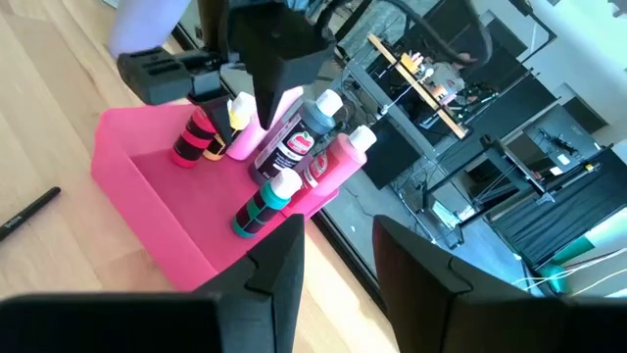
- distance, fingertips to the tall pink bottle at (336,163): 0.289 m.
